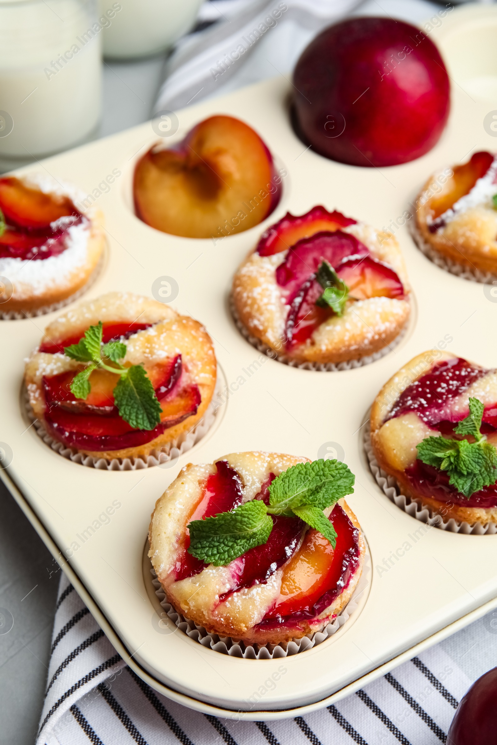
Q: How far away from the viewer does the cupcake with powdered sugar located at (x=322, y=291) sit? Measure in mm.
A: Depth: 444 mm.
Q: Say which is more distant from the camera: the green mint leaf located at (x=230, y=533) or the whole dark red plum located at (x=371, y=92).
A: The whole dark red plum is farther.
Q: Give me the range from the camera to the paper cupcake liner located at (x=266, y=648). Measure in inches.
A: Its depth is about 14.3 in.
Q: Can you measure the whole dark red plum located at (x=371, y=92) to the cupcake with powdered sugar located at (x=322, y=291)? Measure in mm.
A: Straight line: 113 mm.
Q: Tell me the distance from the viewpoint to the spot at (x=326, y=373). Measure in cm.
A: 44.0 cm from the camera.
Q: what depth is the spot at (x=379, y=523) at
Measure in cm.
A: It's 39.4 cm away.
